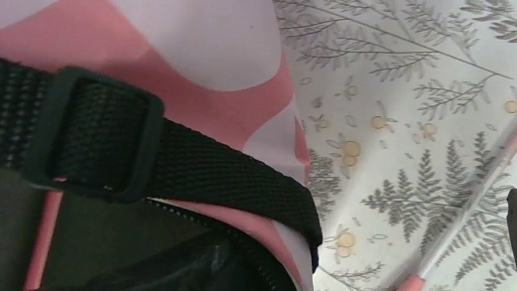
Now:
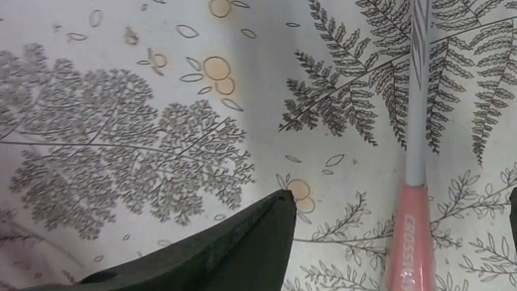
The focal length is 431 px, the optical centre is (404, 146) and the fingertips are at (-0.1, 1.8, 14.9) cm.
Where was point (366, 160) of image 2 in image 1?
[396, 247]
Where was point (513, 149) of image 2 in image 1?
[476, 287]
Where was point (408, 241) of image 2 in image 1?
out of view
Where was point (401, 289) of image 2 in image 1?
out of view
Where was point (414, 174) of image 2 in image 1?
[425, 271]
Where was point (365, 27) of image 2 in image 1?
[444, 181]
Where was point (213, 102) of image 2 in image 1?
[335, 164]
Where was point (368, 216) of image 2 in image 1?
[376, 279]
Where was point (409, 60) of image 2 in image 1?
[456, 211]
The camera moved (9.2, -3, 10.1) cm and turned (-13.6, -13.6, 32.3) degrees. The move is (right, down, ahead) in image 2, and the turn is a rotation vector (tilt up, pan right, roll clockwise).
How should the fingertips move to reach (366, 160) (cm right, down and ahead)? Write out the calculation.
Match in image 1: (396, 247)
Lens distortion: small
Without the rotation = (396, 247) rotated by (13.6, 13.6, -32.3) degrees = (522, 109)
Disparity in x = 522 − 366 = 156 px
Pixels from centre = 522 − 404 = 118 px
Depth = (focal length × move right − pixels from centre × move ahead) / disparity = (431 × 9.2 − 118 × 10.1) / 156 = (3965.2 − 1191.8) / 156 = 2773.4 / 156 = 17.8 cm
Right of the camera = (x − centre x) × depth / focal length = (366 − 404) × 17.8 / 431 = -1.6 cm
Down from the camera = (y − centre y) × depth / focal length = (160 − 146) × 17.8 / 431 = 0.6 cm
Offset = (right, down, depth) − fingertips = (-1.6, 0.6, 17.8) − (-0.1, 1.8, 14.9) = (-1.5, -1.2, 2.9) cm
If I closed now, would that point be between the fingertips? no
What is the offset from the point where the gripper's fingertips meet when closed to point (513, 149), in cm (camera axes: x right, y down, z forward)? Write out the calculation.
Match in image 1: (476, 287)
Lens distortion: small
Without the rotation = (476, 287) rotated by (13.6, 13.6, -32.3) degrees = (619, 101)
Disparity in x = 619 − 513 = 106 px
Pixels from centre = 619 − 404 = 215 px
Depth = (focal length × move right − pixels from centre × move ahead) / disparity = (431 × 9.2 − 215 × 10.1) / 106 = (3965.2 − 2171.5) / 106 = 1793.7 / 106 = 16.9 cm
Right of the camera = (x − centre x) × depth / focal length = (513 − 404) × 16.9 / 431 = 4.3 cm
Down from the camera = (y − centre y) × depth / focal length = (149 − 146) × 16.9 / 431 = 0.1 cm
Offset = (right, down, depth) − fingertips = (4.3, 0.1, 16.9) − (-0.1, 1.8, 14.9) = (4.4, -1.7, 2.0) cm
If I closed now, would that point be between the fingertips? no
